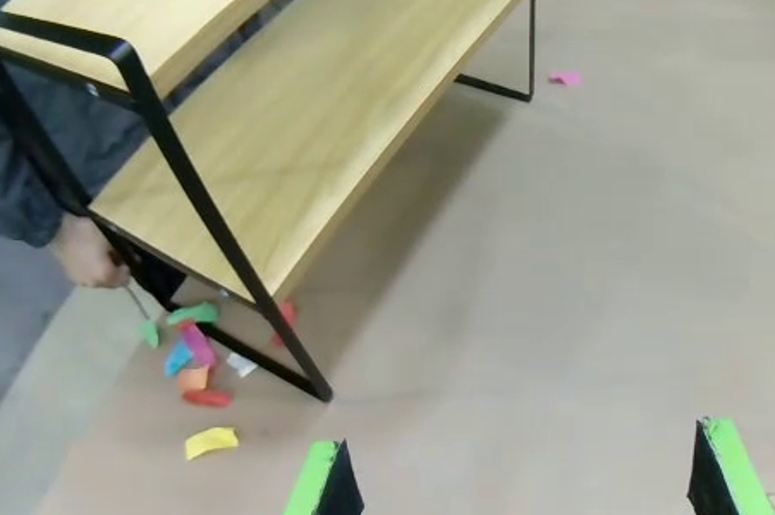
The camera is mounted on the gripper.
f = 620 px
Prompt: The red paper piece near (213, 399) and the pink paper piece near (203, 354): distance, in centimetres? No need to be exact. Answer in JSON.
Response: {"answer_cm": 5}

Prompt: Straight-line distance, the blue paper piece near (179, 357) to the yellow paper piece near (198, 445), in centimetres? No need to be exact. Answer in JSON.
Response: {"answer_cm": 9}

